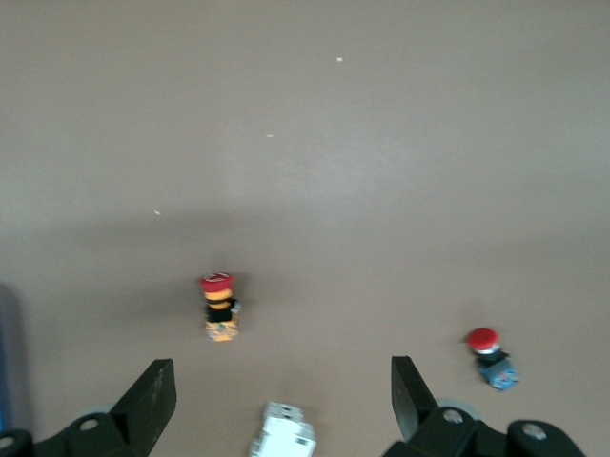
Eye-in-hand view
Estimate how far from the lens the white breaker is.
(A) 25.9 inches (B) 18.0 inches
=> B
